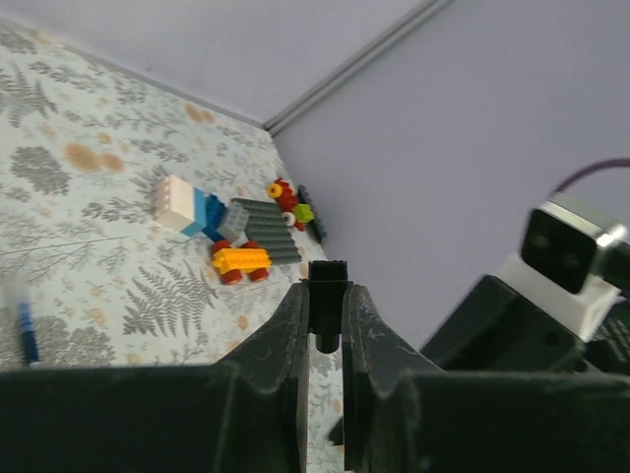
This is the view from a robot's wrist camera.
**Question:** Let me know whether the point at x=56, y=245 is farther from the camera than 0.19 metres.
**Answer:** Yes.

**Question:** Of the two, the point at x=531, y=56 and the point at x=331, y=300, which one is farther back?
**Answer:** The point at x=531, y=56.

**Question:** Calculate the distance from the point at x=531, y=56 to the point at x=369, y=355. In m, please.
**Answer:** ~0.891 metres.

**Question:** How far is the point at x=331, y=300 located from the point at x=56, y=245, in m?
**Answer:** ~0.405 metres.

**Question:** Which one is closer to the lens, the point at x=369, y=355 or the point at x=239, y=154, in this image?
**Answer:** The point at x=369, y=355.

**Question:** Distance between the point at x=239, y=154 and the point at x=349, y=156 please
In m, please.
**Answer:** ~0.258 metres.

